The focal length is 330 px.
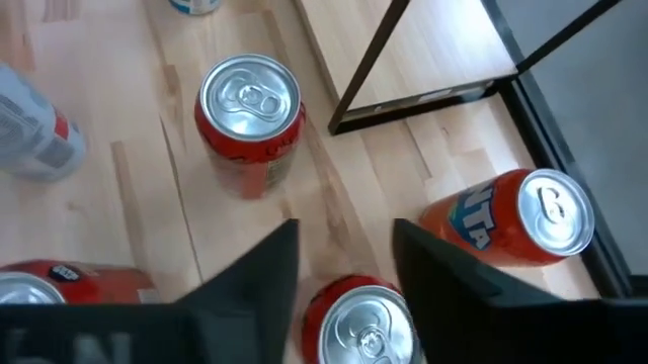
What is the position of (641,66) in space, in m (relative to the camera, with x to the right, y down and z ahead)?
(1.684, -0.594, 1.717)

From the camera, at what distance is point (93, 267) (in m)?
0.18

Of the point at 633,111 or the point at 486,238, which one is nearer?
the point at 486,238

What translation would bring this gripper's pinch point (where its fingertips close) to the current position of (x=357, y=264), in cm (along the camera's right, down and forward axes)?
(2.1, 5.7, 18.1)

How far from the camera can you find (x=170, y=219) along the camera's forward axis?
0.882ft

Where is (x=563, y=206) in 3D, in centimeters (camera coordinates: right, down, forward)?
(15.0, 1.7, 20.3)

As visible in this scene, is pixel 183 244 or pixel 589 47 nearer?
pixel 183 244

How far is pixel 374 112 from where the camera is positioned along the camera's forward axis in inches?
12.86

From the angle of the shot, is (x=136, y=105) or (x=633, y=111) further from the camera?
(x=633, y=111)

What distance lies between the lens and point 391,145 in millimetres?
330

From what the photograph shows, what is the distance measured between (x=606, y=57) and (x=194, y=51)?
2172 millimetres

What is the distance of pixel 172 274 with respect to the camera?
0.26 m

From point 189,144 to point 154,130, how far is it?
0.106ft

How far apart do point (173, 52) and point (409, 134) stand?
0.24m

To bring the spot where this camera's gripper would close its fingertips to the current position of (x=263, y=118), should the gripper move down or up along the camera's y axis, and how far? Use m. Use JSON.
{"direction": "up", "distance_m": 0.051}

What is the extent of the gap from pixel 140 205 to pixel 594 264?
1.427 feet

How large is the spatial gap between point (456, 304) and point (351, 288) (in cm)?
10.6

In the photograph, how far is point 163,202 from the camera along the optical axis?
10.68 inches

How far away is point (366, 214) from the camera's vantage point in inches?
11.98

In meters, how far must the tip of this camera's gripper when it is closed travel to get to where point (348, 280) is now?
0.08

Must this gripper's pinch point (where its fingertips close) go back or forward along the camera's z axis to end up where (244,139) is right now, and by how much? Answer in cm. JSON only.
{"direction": "forward", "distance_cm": 6.4}

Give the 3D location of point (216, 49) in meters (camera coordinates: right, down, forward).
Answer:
(-0.103, -0.127, 0.320)

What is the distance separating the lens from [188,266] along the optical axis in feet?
0.86

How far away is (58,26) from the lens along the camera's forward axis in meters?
0.29

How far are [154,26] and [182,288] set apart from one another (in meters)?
0.24

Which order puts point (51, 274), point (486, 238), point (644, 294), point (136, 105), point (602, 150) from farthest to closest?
point (602, 150) → point (644, 294) → point (136, 105) → point (486, 238) → point (51, 274)

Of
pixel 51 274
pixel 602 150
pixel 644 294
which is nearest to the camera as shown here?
pixel 51 274
